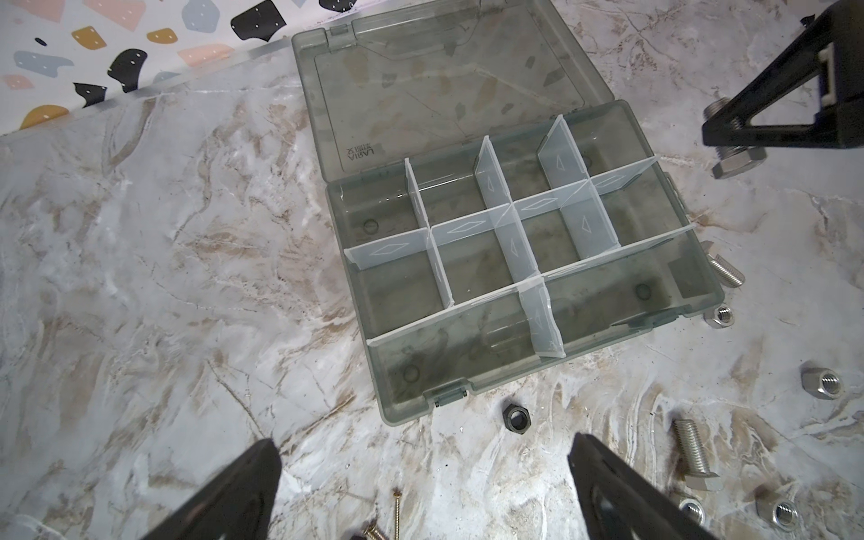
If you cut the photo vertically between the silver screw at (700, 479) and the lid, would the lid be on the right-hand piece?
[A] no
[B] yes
A
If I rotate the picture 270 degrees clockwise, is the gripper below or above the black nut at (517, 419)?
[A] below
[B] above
A
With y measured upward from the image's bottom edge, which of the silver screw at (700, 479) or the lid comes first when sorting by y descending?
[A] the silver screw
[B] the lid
B
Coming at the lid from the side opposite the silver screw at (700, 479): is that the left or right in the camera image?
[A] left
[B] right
A
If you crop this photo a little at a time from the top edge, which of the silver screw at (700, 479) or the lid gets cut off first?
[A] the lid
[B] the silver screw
A
